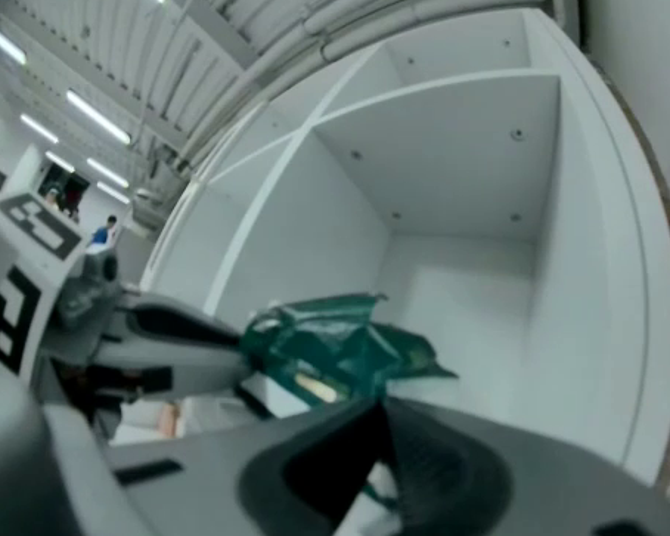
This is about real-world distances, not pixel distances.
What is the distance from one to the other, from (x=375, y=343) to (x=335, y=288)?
19.6cm

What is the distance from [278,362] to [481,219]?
303 mm

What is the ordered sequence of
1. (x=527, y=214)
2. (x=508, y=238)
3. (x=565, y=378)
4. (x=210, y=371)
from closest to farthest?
(x=565, y=378)
(x=210, y=371)
(x=527, y=214)
(x=508, y=238)

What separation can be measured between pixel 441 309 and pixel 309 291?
0.636 ft

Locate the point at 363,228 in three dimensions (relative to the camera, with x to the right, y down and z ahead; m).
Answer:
(0.044, -0.063, 0.349)

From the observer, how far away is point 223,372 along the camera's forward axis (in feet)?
0.422

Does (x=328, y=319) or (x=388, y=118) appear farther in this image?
(x=388, y=118)

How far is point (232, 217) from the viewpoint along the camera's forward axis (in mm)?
592

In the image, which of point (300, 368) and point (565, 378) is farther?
point (300, 368)

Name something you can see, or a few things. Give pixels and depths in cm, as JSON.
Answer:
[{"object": "pack", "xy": [329, 340], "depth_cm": 13.5}]

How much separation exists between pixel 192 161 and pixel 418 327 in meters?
3.072

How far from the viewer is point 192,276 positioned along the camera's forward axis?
0.537 metres

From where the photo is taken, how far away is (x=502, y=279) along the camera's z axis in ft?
0.856

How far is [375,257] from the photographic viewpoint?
382 millimetres

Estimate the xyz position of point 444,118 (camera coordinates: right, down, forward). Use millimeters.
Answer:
(95, -142, 173)

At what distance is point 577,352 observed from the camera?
61mm

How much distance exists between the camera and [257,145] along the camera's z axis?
2.027 ft

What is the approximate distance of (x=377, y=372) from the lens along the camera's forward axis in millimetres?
112
